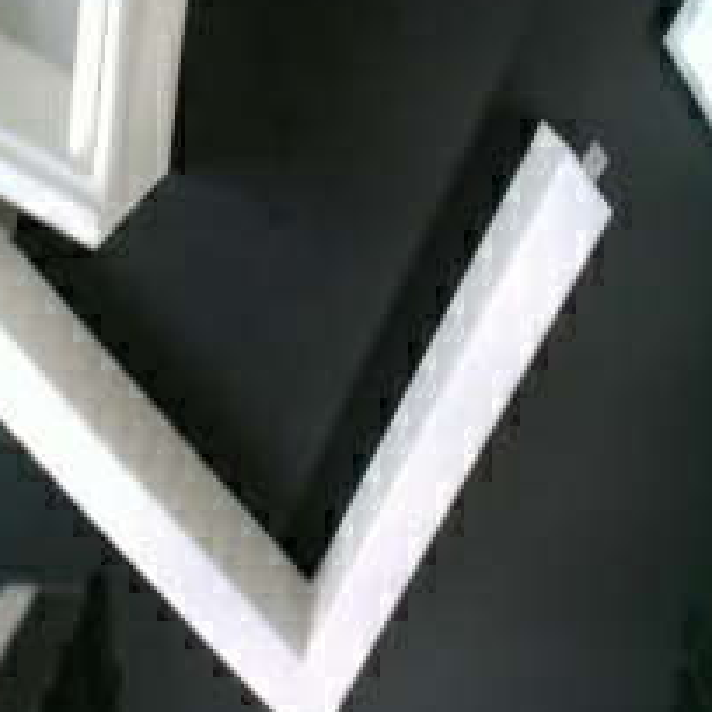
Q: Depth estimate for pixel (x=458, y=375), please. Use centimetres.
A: About 19.8 cm
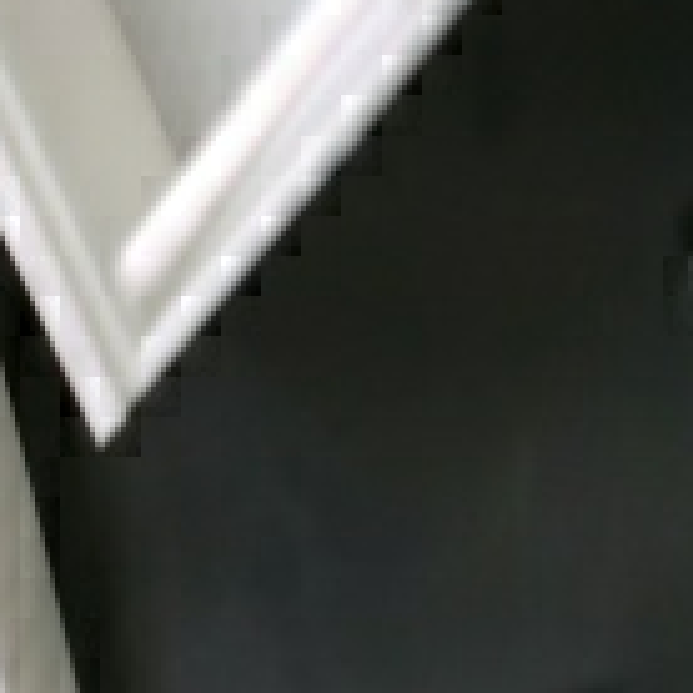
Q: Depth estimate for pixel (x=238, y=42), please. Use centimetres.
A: About 19.1 cm
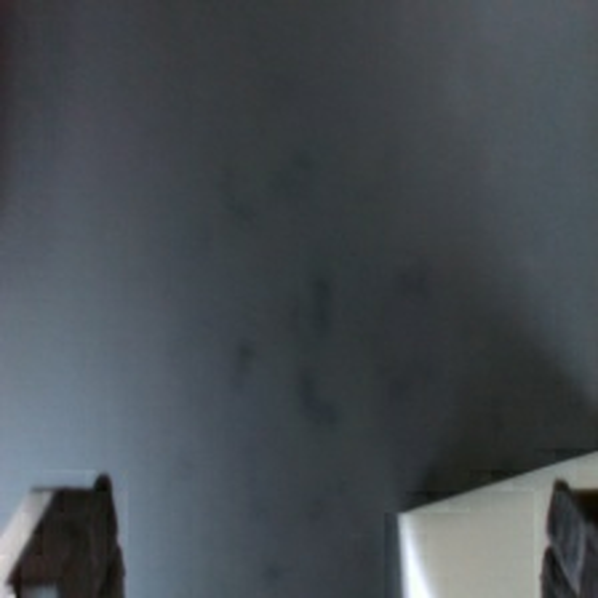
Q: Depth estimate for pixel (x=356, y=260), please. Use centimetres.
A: About 18.5 cm
